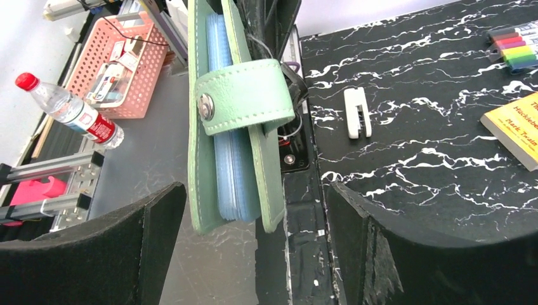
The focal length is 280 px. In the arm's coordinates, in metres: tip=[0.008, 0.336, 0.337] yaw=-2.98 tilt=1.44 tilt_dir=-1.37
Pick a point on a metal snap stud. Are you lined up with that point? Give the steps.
Metal snap stud: pixel (206, 110)
Spot straight below the gripper: (254, 187)
Error right in the picture: about 0.001 m
Error up in the picture: about 0.002 m
Picture right, in the arm's axes = (cos(yaw), sin(yaw)) = (cos(-2.98), sin(-2.98)) = (-0.987, -0.161)
Picture up, in the arm's axes = (-sin(yaw), cos(yaw)) = (0.161, -0.987)
Move = error right * picture right + error up * picture up = 0.001 * (-0.987, -0.161) + 0.002 * (0.161, -0.987) = (-0.001, -0.002) m
Target = tip + move = (0.008, 0.336) + (-0.001, -0.002) = (0.007, 0.334) m
Length of the move = sqrt((-0.001)^2 + (-0.002)^2) = 0.002 m
Lined up (within 0.02 m)? 0.002 < 0.02, so yes
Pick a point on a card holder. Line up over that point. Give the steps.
Card holder: pixel (240, 98)
Spot straight below the gripper: (254, 187)
Error right in the picture: about 0.015 m, after correcting for the viewing angle (in raw pixels, the point is left of the landing spot)
Error up in the picture: about 0.002 m
Picture right, in the arm's axes = (cos(yaw), sin(yaw)) = (cos(-2.98), sin(-2.98)) = (-0.987, -0.161)
Picture up, in the arm's axes = (-sin(yaw), cos(yaw)) = (0.161, -0.987)
Move = error right * picture right + error up * picture up = 0.015 * (-0.987, -0.161) + 0.002 * (0.161, -0.987) = (-0.014, -0.004) m
Target = tip + move = (0.008, 0.336) + (-0.014, -0.004) = (-0.006, 0.332) m
Length of the move = sqrt((-0.014)^2 + (-0.004)^2) = 0.015 m
Lined up before the move (within 0.02 m)? 0.015 < 0.02, so yes
